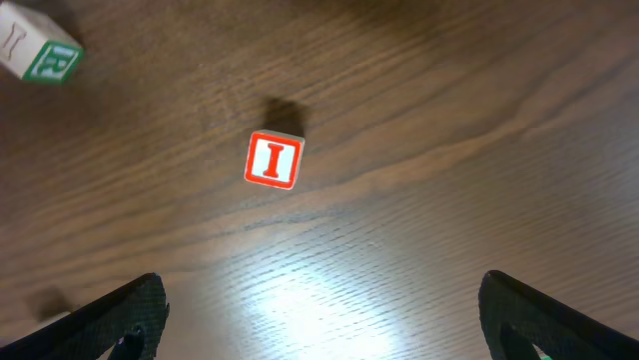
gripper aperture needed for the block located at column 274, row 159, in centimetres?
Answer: 3.1 centimetres
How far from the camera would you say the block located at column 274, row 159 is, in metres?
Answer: 0.190 metres
